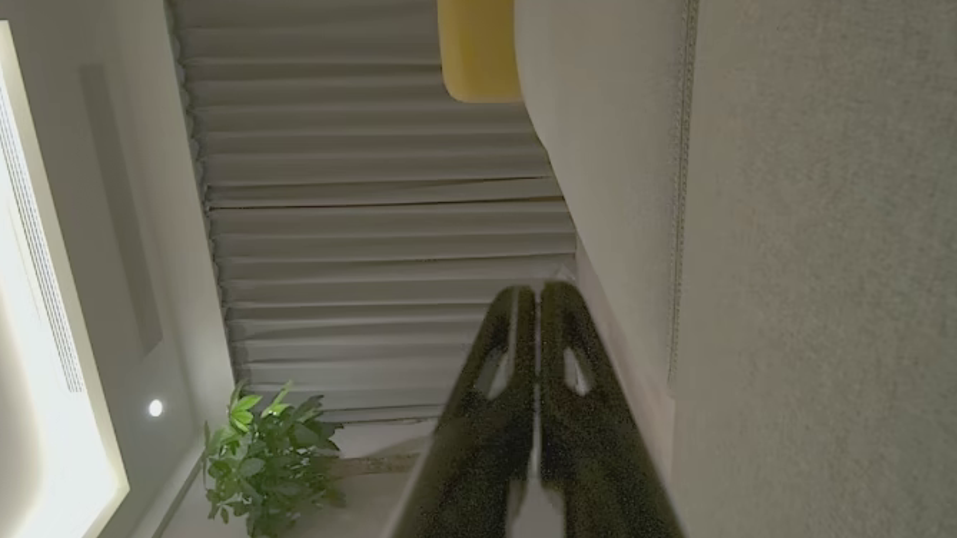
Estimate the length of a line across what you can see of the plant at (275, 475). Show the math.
True size ≈ 58.6 cm
Edges: (207, 479), (330, 472)
Size in the image = sqrt((330 - 207)^2 + (479 - 472)^2) = 123 px
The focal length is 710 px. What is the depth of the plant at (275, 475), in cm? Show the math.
Depth = focal length * true size / size in the image = 710 * 58.6 / 123 = 338.3 cm
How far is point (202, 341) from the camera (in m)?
4.170
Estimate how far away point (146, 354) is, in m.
3.860
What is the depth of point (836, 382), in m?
0.223
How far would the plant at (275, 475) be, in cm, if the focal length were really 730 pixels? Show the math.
Depth = focal length * true size / size in the image = 730 * 58.6 / 123 = 347.8 cm
